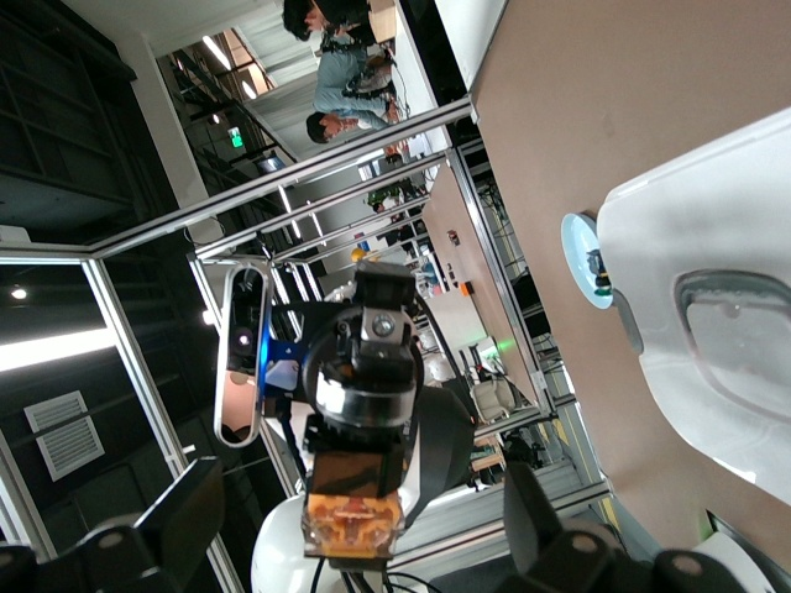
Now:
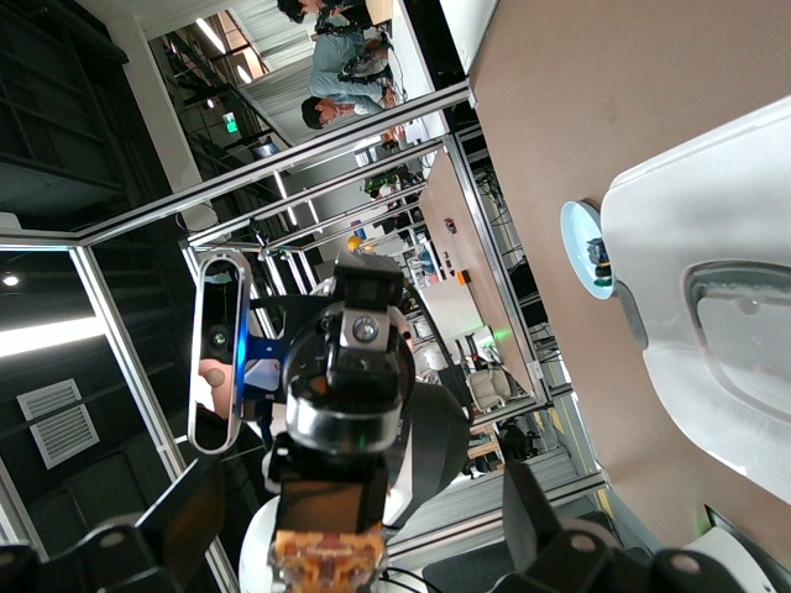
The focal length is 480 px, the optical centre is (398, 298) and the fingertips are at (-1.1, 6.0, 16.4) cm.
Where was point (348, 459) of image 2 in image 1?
[371, 432]
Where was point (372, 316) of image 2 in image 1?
[389, 314]
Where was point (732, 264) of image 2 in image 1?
[715, 272]
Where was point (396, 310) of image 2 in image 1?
[406, 314]
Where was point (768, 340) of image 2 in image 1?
[750, 341]
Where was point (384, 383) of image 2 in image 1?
[402, 368]
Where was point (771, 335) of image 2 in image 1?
[753, 337]
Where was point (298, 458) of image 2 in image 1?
[326, 434]
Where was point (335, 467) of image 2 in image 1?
[359, 439]
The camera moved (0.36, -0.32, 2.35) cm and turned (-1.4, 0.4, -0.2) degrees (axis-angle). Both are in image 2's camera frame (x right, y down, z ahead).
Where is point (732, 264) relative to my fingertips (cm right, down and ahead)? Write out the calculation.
Match in image 1: (715, 272)
Lens distortion: small
Corrected for the turn = (715, 272) rotated by (1.4, -0.4, 0.2) degrees = (711, 261)
Disparity in x = 711 - 732 = -21 px
Pixels from centre = 711 - 398 = 313 px
Depth = (focal length * move right - pixels from centre * move ahead) / disparity = (480 * 0.36 - 313 * 2.35) / (-21) = (172.8 - 735.55) / (-21) = -562.75 / (-21) = 26.8 cm
Right of the camera ≈ 18.9 cm
Down from the camera ≈ -1.9 cm
Offset = (right, down, depth) - fingertips = (18.9, -1.9, 26.8) - (-1.1, 6.0, 16.4) = (20.0, -7.9, 10.4) cm
Is that point where the fingertips would close? no
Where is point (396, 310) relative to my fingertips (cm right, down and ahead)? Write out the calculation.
Match in image 1: (406, 314)
Lens distortion: small
Corrected for the turn = (406, 314) rotated by (1.4, -0.4, 0.2) degrees = (403, 302)
Disparity in y = 302 - 310 = -8 px, too small to triangulate
Estimated depth ≈ 21.6 cm
Right of the camera = (x - centre x) * depth / focal length = (396 - 398) * 21.6 / 480 = -0.1 cm
Down from the camera = (y - centre y) * depth / focal length = (310 - 298) * 21.6 / 480 = 0.5 cm
Offset = (right, down, depth) - fingertips = (-0.1, 0.5, 21.6) - (-1.1, 6.0, 16.4) = (1.0, -5.5, 5.2) cm
Is that point where the fingertips would close? no
